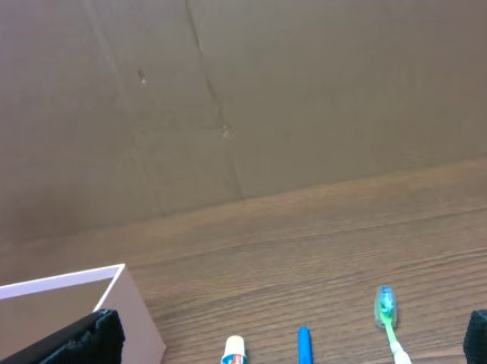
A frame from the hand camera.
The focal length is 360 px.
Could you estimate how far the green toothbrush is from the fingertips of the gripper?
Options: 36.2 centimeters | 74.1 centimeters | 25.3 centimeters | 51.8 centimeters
25.3 centimeters
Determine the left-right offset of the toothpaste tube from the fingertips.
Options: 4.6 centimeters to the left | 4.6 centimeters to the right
4.6 centimeters to the left
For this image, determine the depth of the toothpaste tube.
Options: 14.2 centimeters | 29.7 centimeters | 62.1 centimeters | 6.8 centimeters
29.7 centimeters
